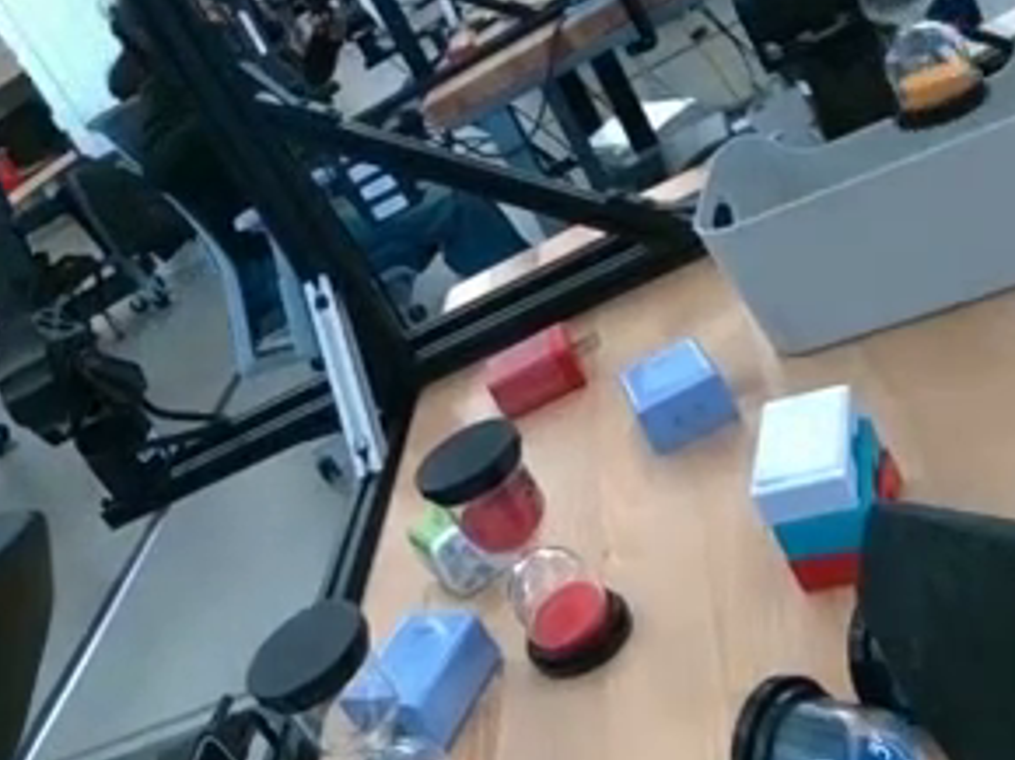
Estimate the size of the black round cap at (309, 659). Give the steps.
Real size ≈ 4.3 cm
Edge pixels: (266, 703), (358, 611)
Size in the image = √((358 - 266)² + (703 - 611)²) = 130 px
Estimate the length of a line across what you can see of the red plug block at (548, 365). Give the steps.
Real size ≈ 6.4 cm
Edge pixels: (492, 394), (586, 347)
Size in the image = √((586 - 492)² + (394 - 347)²) = 105 px
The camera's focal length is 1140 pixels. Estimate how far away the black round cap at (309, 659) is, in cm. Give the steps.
Depth = focal length · real size / size in the image = 1140 · 4.3 / 130 = 37.7 cm
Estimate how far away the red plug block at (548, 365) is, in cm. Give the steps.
Depth = focal length · real size / size in the image = 1140 · 6.4 / 105 = 69.5 cm
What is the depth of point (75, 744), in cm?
246.3
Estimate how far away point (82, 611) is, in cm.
313.0
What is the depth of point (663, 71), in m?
3.403
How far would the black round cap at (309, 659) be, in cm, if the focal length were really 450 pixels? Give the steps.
Depth = focal length · real size / size in the image = 450 · 4.3 / 130 = 14.9 cm
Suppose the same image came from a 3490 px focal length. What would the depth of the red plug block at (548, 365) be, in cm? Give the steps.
Depth = focal length · real size / size in the image = 3490 · 6.4 / 105 = 212.7 cm
